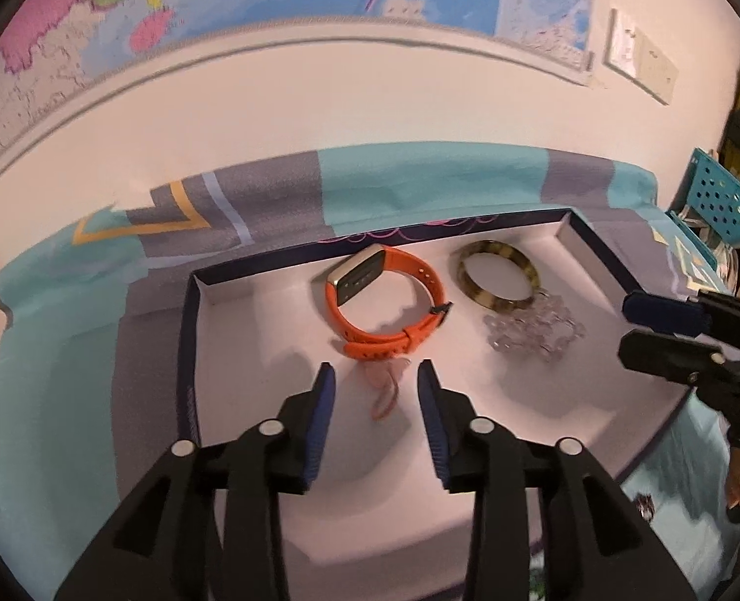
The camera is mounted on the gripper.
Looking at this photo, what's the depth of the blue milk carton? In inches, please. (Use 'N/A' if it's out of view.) N/A
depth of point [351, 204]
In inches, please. 9.7
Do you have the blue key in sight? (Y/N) N
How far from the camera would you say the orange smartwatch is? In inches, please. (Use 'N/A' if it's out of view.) 7.0
